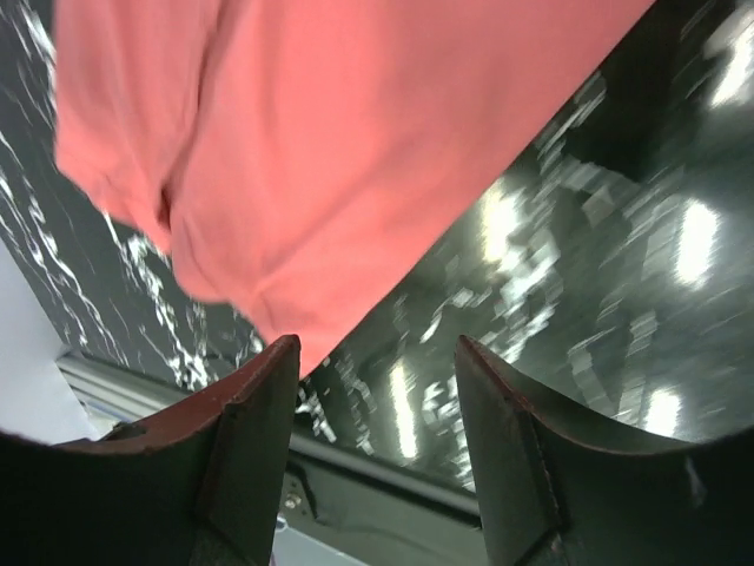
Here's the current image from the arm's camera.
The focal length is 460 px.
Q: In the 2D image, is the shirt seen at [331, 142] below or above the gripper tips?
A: Above
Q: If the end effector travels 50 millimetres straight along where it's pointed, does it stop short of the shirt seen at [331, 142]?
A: Yes
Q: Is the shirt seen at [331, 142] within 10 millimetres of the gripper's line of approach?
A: No
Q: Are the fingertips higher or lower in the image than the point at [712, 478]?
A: Higher
